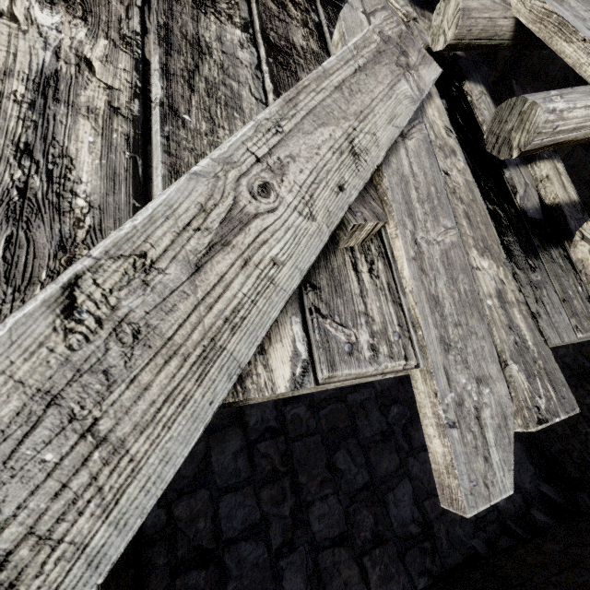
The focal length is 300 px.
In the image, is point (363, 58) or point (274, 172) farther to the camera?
point (363, 58)

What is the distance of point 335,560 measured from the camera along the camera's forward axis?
5652 mm

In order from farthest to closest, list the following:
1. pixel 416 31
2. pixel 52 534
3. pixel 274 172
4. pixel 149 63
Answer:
pixel 416 31 → pixel 149 63 → pixel 274 172 → pixel 52 534

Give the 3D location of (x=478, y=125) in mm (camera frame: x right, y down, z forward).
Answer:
(1824, -1678, 2926)

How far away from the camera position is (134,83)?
127 centimetres

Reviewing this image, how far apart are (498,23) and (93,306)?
3.40 meters

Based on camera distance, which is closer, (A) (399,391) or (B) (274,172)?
(B) (274,172)

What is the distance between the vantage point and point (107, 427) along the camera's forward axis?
2.44 ft

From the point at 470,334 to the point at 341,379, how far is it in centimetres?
90

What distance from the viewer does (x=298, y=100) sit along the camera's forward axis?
4.63ft

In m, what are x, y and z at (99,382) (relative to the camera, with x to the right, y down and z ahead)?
(-0.51, 0.22, 0.76)

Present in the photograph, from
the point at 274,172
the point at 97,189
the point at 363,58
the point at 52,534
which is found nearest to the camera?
the point at 52,534

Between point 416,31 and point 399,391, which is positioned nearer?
point 416,31

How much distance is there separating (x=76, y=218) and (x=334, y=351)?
1.05 meters

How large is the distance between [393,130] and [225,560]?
7.06 meters

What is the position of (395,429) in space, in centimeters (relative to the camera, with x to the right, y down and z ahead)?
(241, 323, 711)

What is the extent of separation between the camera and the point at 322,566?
18.3 feet

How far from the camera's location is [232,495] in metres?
5.90

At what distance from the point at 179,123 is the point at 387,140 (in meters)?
1.08

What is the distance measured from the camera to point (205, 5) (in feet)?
5.49

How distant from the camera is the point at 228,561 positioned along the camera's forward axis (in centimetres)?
535

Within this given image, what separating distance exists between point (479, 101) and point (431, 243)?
2422mm

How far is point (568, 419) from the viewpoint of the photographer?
21.6ft
